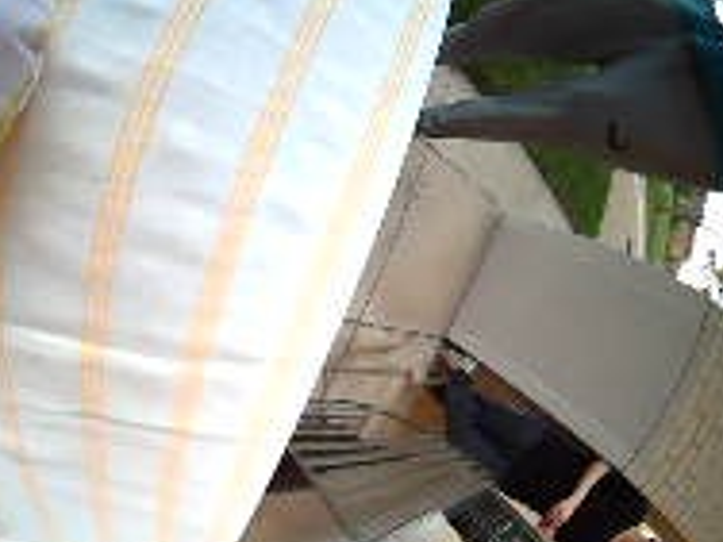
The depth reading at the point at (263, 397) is 0.20 m.
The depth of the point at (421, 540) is 2.85 m.
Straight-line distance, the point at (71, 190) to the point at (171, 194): 0.05 m.
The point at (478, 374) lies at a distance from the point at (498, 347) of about 0.19 m.
